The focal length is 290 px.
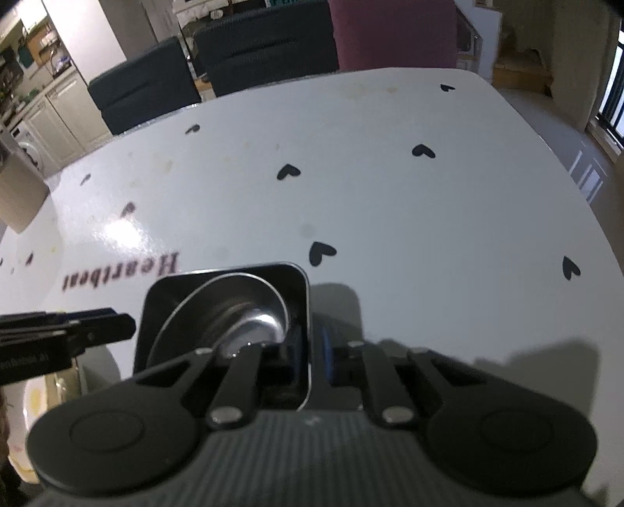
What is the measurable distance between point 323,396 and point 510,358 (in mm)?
149

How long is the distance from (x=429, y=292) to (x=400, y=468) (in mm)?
197

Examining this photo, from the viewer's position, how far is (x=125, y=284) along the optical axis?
0.892 feet

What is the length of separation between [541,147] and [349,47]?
1.476 meters

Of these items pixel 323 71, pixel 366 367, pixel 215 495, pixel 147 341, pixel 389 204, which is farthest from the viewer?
pixel 323 71

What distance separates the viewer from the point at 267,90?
1.392ft

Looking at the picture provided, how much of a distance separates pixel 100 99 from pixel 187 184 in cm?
76.9

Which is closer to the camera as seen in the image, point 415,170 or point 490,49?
point 415,170

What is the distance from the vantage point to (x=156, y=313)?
18.1cm

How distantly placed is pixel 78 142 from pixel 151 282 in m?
2.732

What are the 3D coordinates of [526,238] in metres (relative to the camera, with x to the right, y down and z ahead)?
(0.207, -0.028, 0.228)

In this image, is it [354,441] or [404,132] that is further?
[404,132]

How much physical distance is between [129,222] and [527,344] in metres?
0.451

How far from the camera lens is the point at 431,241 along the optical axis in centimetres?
24.3

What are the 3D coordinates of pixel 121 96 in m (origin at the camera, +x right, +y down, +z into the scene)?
(-0.615, -0.548, 0.656)

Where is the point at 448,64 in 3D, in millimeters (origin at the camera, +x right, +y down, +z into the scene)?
(852, -1290, 1366)

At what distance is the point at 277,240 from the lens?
0.267 metres

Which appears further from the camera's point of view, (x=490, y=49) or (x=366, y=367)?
(x=490, y=49)

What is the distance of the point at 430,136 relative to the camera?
31.2 centimetres

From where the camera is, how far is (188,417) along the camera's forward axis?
0.171 feet

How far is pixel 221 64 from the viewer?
64.7 cm

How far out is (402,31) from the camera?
1197mm

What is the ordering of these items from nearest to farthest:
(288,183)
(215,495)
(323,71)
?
(215,495) → (288,183) → (323,71)
